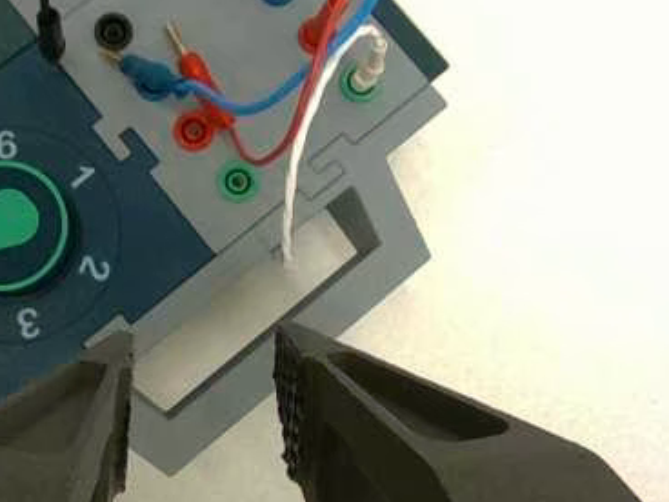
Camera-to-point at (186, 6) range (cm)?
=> 26.5 cm
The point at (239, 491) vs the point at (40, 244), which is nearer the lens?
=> The point at (40, 244)
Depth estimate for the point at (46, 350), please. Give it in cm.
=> 24.0 cm
